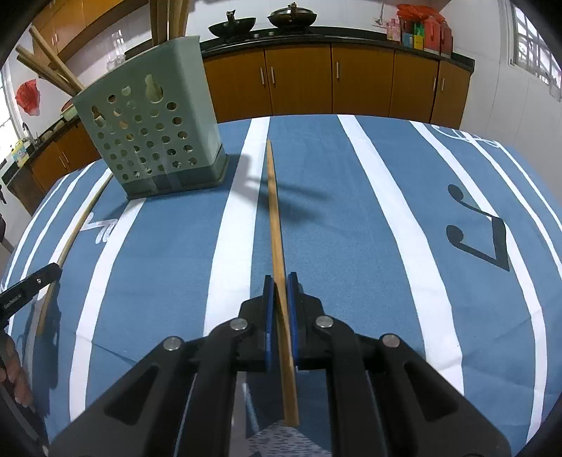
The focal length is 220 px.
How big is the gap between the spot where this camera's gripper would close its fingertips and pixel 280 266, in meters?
0.014

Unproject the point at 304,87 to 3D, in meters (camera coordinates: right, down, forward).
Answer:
(0.142, -0.837, 1.070)

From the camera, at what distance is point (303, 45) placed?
0.861m

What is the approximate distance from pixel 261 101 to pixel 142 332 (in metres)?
1.319

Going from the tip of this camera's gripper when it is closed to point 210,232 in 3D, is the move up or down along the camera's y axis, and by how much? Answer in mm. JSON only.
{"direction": "up", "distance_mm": 34}

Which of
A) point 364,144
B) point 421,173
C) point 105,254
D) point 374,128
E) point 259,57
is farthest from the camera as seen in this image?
point 259,57

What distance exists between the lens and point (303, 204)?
0.174 meters

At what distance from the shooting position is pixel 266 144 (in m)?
0.244

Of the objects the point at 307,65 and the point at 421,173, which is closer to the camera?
the point at 421,173

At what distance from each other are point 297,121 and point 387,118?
15.3 centimetres

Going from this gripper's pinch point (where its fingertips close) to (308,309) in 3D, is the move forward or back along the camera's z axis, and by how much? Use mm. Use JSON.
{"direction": "back", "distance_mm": 45}

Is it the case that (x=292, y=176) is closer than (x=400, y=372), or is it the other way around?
(x=400, y=372)

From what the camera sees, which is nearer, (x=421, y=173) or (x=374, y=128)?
(x=421, y=173)

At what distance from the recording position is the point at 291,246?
0.149 m

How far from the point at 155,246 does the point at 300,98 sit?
4.193 feet

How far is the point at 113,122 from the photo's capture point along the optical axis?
13.3 cm

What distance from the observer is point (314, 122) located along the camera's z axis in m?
0.276

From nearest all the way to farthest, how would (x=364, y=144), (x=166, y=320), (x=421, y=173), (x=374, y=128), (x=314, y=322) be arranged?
(x=314, y=322) → (x=166, y=320) → (x=421, y=173) → (x=364, y=144) → (x=374, y=128)

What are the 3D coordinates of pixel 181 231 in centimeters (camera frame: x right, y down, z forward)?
(-8.3, 0.2, 16.8)

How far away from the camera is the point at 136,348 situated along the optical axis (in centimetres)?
10.5

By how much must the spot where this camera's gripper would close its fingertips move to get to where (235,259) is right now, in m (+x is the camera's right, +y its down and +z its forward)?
(-0.032, -0.015, 0.016)

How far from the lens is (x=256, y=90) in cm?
107.1

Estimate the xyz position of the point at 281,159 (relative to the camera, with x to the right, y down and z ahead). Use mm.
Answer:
(1, -73, 220)

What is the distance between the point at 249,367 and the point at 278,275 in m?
0.073

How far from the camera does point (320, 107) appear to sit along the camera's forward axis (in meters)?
1.176

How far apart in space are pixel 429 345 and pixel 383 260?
6.7 centimetres

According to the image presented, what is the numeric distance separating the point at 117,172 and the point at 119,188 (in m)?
0.065
